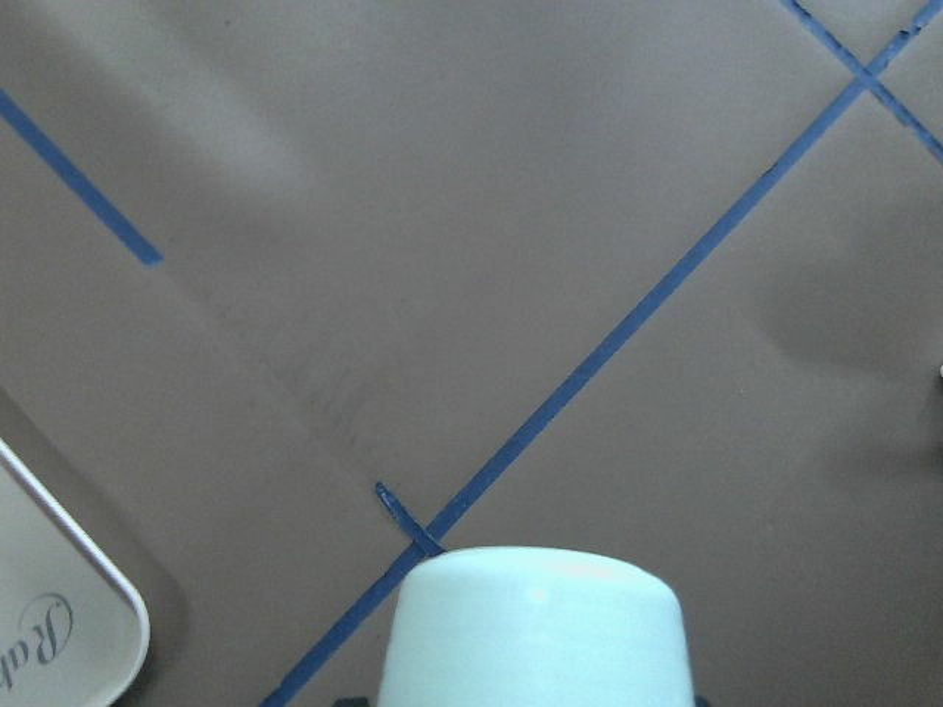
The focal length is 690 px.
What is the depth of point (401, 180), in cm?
39.2
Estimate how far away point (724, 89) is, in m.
0.414
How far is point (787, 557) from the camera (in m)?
0.374
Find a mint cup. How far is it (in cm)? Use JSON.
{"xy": [498, 626], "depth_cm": 11.6}
